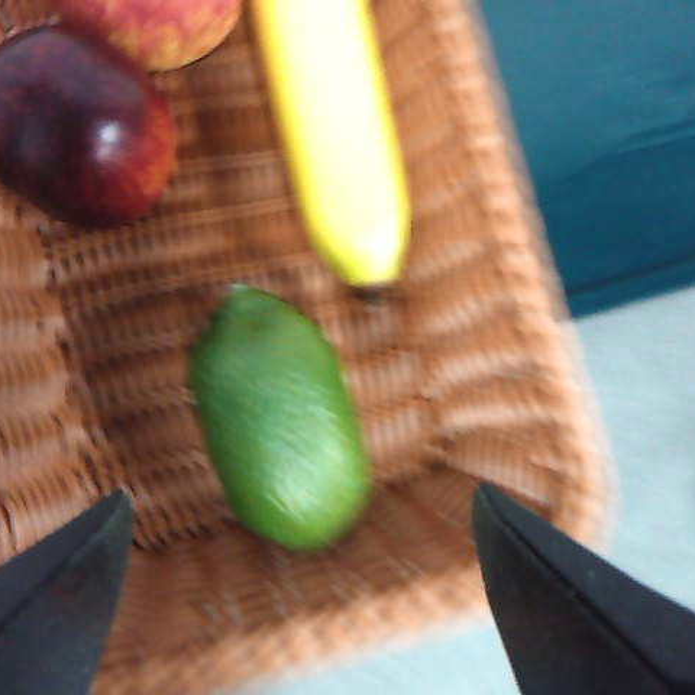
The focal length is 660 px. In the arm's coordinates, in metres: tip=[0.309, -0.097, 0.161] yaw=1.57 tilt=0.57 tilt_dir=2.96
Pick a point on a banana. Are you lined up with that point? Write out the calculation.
Banana: pixel (320, 57)
Going straight down, the gripper lands at: (280, 499)
Error right in the picture ≈ 0.015 m
Error up in the picture ≈ 0.151 m
Picture right, in the arm's axes = (cos(yaw), sin(yaw)) = (cos(1.57), sin(1.57)) = (0.001, 1.000)
Picture up, in the arm's axes = (-sin(yaw), cos(yaw)) = (-1.000, 0.001)
Move = error right × picture right + error up × picture up = 0.015 × (0.001, 1.000) + 0.151 × (-1.000, 0.001) = (-0.151, 0.015) m
Goal = tip + move = (0.309, -0.097) + (-0.151, 0.015) = (0.158, -0.082) m
Length of the move = √((-0.151)² + 0.015²) = 0.152 m
Lined up (within 0.02 m)? 0.152 ≥ 0.02, so no
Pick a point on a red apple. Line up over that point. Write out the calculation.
Red apple: pixel (73, 129)
Going straight down, the gripper lands at: (280, 499)
Error right in the picture ≈ -0.063 m
Error up in the picture ≈ 0.109 m
Picture right, in the arm's axes = (cos(yaw), sin(yaw)) = (cos(1.57), sin(1.57)) = (0.001, 1.000)
Picture up, in the arm's axes = (-sin(yaw), cos(yaw)) = (-1.000, 0.001)
Move = error right × picture right + error up × picture up = -0.063 × (0.001, 1.000) + 0.109 × (-1.000, 0.001) = (-0.109, -0.063) m
Goal = tip + move = (0.309, -0.097) + (-0.109, -0.063) = (0.200, -0.160) m
Length of the move = √((-0.109)² + (-0.063)²) = 0.126 m
Lined up before the move (within 0.02 m)? 0.126 ≥ 0.02, so no
